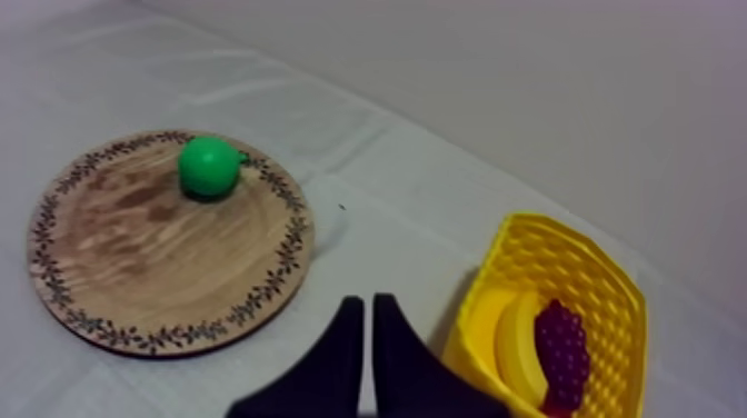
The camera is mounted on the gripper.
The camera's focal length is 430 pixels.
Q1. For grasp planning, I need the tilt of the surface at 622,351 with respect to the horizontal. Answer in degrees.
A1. about 76 deg

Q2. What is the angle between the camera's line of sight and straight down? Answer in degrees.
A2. about 49 deg

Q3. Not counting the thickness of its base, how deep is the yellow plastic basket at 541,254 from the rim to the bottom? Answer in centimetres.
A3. about 10.3 cm

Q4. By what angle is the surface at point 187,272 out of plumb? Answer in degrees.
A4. about 88 deg

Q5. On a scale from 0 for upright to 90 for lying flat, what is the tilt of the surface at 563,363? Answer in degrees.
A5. about 62 deg

